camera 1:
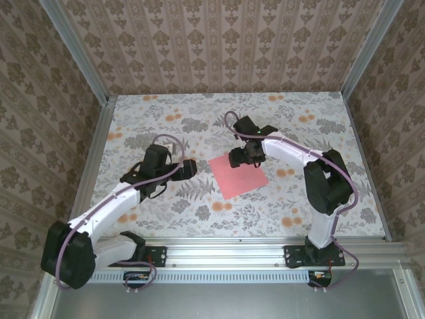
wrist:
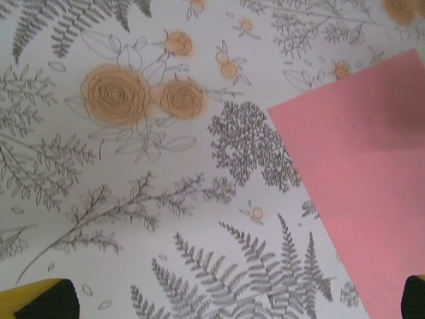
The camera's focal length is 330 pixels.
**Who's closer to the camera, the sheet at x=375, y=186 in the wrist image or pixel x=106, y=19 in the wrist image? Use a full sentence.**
When the sheet at x=375, y=186 in the wrist image and pixel x=106, y=19 in the wrist image are compared by distance to the camera, the closer is pixel x=106, y=19 in the wrist image.

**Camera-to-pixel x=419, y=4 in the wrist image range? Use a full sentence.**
Relative to the camera, pixel x=419, y=4 in the wrist image sits at a depth of 336 millimeters.

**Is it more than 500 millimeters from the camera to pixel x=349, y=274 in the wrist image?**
Nope.

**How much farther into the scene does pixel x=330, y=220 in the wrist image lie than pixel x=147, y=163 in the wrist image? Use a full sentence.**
From the viewpoint, pixel x=330, y=220 in the wrist image is farther than pixel x=147, y=163 in the wrist image by approximately 34 millimeters.

